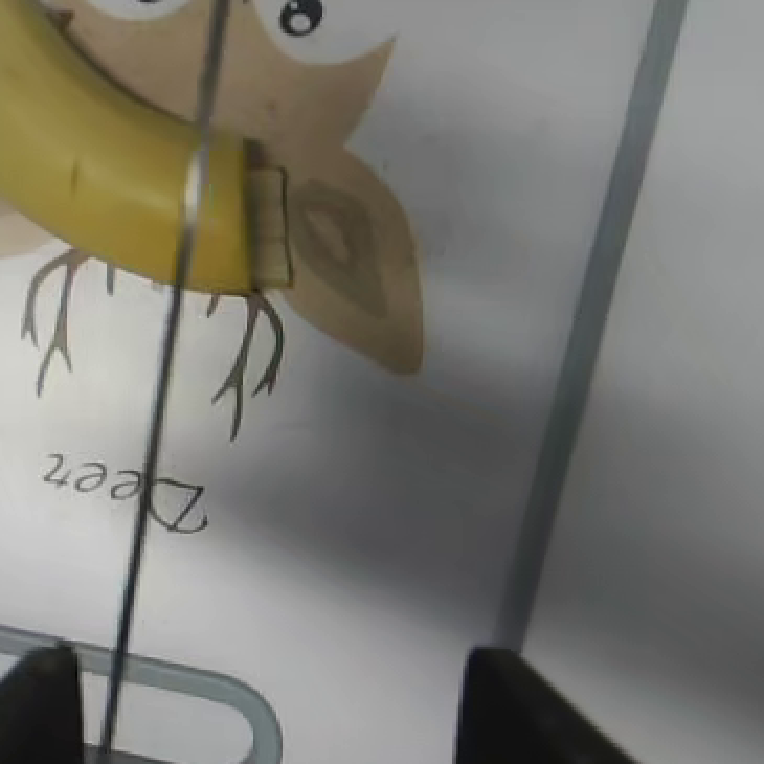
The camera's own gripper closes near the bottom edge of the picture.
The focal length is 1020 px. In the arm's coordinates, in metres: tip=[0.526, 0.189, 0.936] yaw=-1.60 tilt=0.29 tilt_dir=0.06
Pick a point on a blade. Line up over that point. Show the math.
Blade: at (197, 176)
Where the gripper would land: (274, 540)
Offset right in the picture ~ -0.018 m
Offset up in the picture ~ 0.088 m
Picture right, in the arm's axes = (cos(yaw), sin(yaw)) = (cos(-1.60), sin(-1.60)) = (-0.029, -1.000)
Picture up, in the arm's axes = (-sin(yaw), cos(yaw)) = (1.000, -0.029)
Move = offset right * picture right + offset up * picture up = -0.018 * (-0.029, -1.000) + 0.088 * (1.000, -0.029) = (0.089, 0.015) m
Goal = tip + move = (0.526, 0.189) + (0.089, 0.015) = (0.615, 0.204) m
Length of the move = sqrt(0.089**2 + 0.015**2) = 0.090 m
Lined up before moving (within 0.02 m)? 0.090 >= 0.02, so no
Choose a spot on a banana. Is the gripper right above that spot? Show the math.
Banana: at (86, 160)
Where the gripper would land: (274, 540)
Offset right in the picture ~ -0.042 m
Offset up in the picture ~ 0.091 m
Picture right, in the arm's axes = (cos(yaw), sin(yaw)) = (cos(-1.60), sin(-1.60)) = (-0.029, -1.000)
Picture up, in the arm's axes = (-sin(yaw), cos(yaw)) = (1.000, -0.029)
Move = offset right * picture right + offset up * picture up = -0.042 * (-0.029, -1.000) + 0.091 * (1.000, -0.029) = (0.092, 0.039) m
Goal = tip + move = (0.526, 0.189) + (0.092, 0.039) = (0.618, 0.228) m
Length of the move = sqrt(0.092**2 + 0.039**2) = 0.100 m
Lined up (within 0.02 m)? 0.100 >= 0.02, so no
